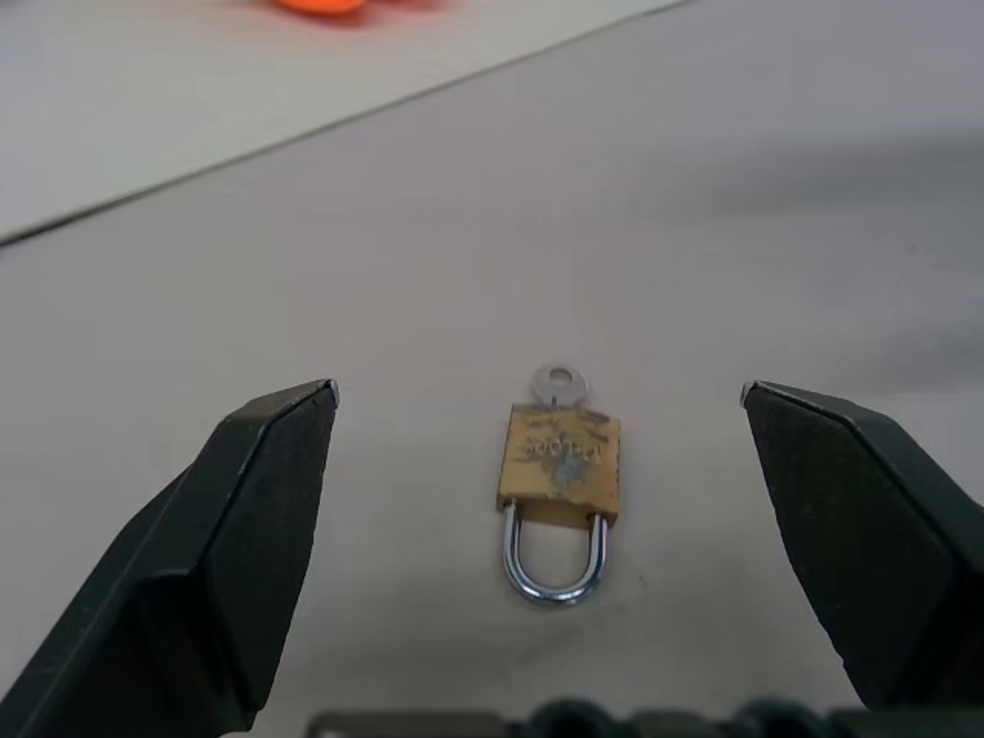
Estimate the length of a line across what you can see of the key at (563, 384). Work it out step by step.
Physical size ~ 1.3 cm
Edges: (531, 384), (586, 384)
Apparent size = 586 - 531 = 55 px
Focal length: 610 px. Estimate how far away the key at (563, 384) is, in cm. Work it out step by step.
Depth = focal length * physical size / apparent size = 610 * 1.3 / 55 = 14.4 cm
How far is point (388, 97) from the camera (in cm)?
24.5
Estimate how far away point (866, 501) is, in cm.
7.1
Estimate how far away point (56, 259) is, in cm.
17.3
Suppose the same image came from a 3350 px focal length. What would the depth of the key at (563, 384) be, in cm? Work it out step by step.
Depth = focal length * physical size / apparent size = 3350 * 1.3 / 55 = 79.2 cm
